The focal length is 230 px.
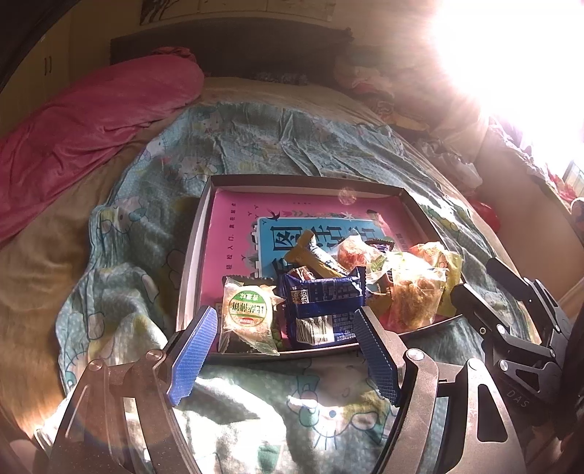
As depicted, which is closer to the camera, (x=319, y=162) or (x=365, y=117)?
(x=319, y=162)

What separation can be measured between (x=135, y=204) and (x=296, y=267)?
23.9 centimetres

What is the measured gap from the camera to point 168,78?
1.698 feet

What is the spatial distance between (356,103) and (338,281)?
1.199 m

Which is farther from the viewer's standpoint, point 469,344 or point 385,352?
point 469,344

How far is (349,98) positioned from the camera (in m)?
1.125

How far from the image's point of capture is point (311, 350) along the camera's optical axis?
0.481ft

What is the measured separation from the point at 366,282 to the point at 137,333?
0.197 meters

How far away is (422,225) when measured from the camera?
0.286 meters

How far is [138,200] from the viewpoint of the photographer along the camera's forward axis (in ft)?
0.875

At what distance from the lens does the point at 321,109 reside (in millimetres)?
765

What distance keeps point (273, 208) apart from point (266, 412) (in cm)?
23.2

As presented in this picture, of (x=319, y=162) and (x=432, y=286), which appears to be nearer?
(x=432, y=286)

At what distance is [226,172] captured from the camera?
0.333m

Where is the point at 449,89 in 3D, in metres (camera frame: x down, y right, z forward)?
(-1.240, 1.257, 1.059)

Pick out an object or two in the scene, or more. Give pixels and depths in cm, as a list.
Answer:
- blue cartoon-print quilt (255, 138): 43.3 cm
- shallow cardboard box (204, 218): 24.8 cm
- green label (248, 313): 14.5 cm
- dark blue packet (321, 302): 16.3 cm

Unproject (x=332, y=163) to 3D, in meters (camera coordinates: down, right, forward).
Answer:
(-0.172, 0.089, 0.418)

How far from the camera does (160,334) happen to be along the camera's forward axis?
13.9 cm
